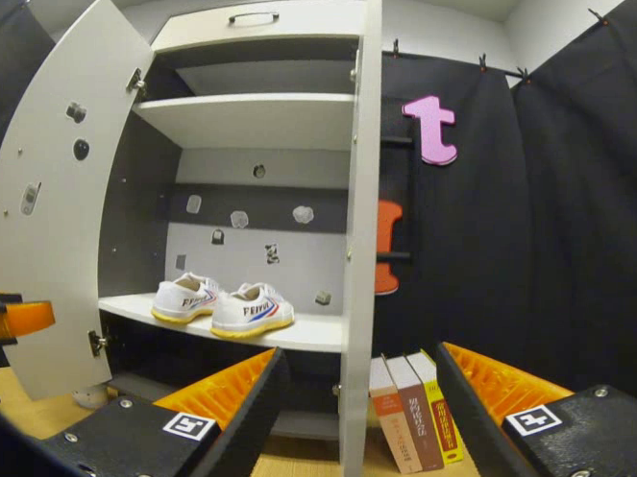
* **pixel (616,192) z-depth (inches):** 18.8
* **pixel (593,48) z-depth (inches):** 17.5
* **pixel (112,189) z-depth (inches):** 19.9
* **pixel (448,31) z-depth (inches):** 52.2
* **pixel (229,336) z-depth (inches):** 15.6
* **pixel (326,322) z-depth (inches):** 23.0
